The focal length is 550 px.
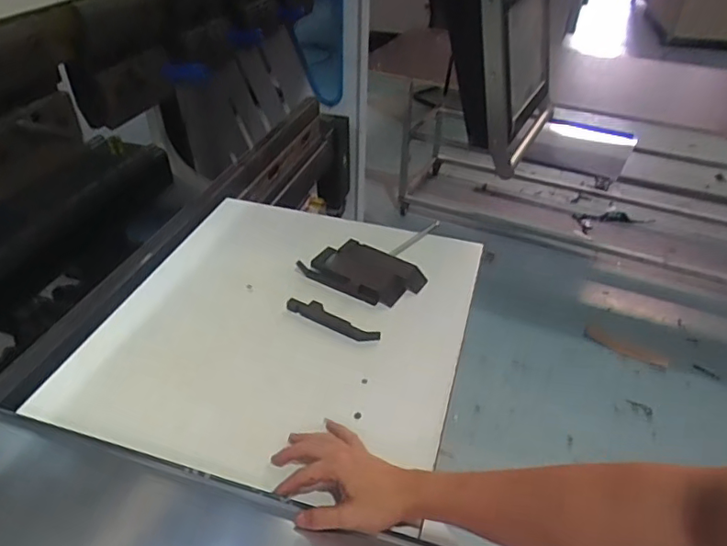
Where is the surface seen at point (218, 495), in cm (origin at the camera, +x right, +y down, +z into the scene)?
(-15.5, 23.8, 58.9)

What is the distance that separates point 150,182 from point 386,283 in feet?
2.483

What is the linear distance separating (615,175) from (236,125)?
1.654 metres

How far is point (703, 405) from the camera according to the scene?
5.917ft

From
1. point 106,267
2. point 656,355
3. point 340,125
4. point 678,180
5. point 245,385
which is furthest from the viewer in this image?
point 678,180

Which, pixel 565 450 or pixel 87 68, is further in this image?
pixel 565 450

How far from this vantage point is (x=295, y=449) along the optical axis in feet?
2.001

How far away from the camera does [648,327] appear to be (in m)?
2.062

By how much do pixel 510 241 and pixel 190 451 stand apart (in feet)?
6.795

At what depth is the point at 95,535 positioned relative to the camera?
1.884 feet

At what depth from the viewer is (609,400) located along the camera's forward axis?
6.039 ft

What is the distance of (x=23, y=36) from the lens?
61.3cm

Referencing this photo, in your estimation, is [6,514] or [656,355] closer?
[6,514]

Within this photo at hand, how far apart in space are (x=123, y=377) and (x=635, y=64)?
8.117 ft

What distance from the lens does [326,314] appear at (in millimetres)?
800

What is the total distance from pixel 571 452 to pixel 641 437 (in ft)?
0.764

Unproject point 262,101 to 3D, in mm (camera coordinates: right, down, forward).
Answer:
(-328, -559, 1801)

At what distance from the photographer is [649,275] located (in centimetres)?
224.7

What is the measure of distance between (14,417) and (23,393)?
2.07 inches

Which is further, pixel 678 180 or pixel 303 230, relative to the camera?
pixel 678 180

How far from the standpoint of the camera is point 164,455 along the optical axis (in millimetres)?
620

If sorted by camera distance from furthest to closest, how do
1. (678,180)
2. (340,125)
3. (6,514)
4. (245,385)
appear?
(678,180) → (340,125) → (245,385) → (6,514)

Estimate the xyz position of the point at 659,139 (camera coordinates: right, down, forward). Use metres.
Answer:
(1.253, -0.565, 2.334)
